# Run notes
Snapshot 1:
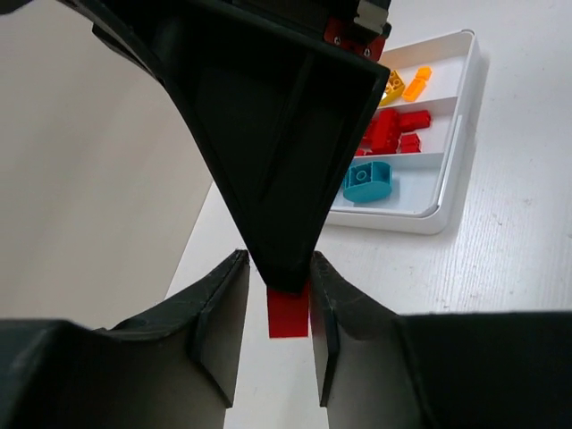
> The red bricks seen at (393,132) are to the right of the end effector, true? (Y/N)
Y
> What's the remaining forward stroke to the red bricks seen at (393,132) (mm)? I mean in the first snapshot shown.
297 millimetres
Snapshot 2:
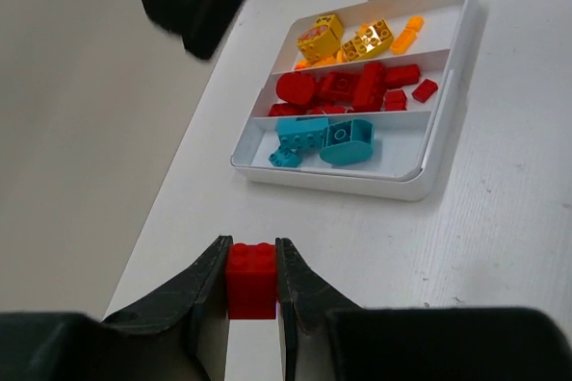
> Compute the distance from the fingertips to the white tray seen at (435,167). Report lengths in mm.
301 millimetres
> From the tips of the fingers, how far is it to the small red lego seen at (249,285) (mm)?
32 millimetres
